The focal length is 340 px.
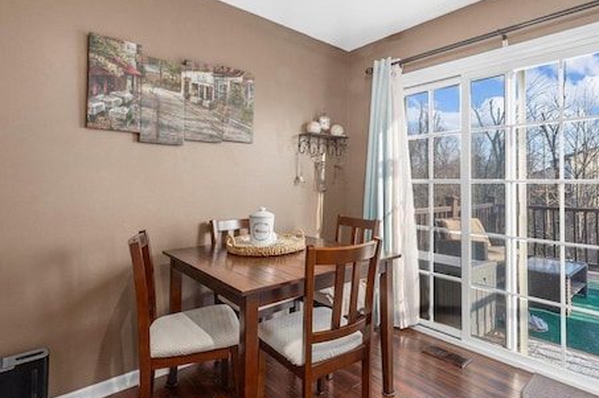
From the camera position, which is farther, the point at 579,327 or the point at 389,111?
the point at 389,111

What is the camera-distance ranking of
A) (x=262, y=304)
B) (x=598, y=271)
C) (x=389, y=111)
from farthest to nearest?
1. (x=389, y=111)
2. (x=598, y=271)
3. (x=262, y=304)

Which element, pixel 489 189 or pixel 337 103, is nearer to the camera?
pixel 489 189

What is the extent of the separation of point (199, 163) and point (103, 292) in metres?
0.98

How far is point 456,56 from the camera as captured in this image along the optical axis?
2562 mm

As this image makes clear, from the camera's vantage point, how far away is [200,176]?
2457 mm

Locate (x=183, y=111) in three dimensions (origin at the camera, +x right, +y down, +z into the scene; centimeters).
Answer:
(-78, -59, 235)

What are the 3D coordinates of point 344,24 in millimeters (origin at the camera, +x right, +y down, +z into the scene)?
(389, -1489, 2861)

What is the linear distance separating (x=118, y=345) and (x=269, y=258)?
1.08 metres

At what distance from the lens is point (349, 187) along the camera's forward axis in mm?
3423

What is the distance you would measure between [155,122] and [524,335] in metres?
2.89

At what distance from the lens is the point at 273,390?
6.92 ft

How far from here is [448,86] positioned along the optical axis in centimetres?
269

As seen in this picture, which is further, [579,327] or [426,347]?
[426,347]

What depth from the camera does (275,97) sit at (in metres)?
2.87

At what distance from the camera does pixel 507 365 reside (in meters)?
2.29

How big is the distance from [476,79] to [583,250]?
1370 mm

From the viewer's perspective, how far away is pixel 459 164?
264 cm

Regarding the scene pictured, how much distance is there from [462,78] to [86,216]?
8.90ft

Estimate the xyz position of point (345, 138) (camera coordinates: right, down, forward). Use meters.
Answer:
(0.47, -0.61, 3.36)

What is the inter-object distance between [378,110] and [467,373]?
211 centimetres

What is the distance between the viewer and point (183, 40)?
2.36 meters

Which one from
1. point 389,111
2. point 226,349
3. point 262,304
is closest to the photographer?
point 262,304
